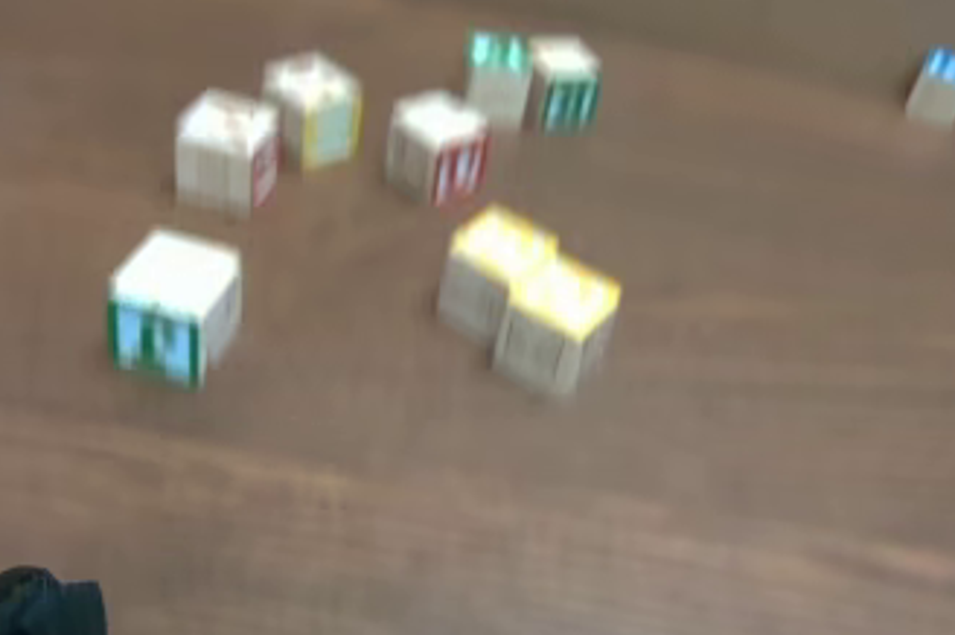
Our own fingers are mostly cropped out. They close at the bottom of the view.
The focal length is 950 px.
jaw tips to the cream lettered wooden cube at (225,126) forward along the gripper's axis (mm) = 278
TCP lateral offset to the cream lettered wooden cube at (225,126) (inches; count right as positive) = -4.6
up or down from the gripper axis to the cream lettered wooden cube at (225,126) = down
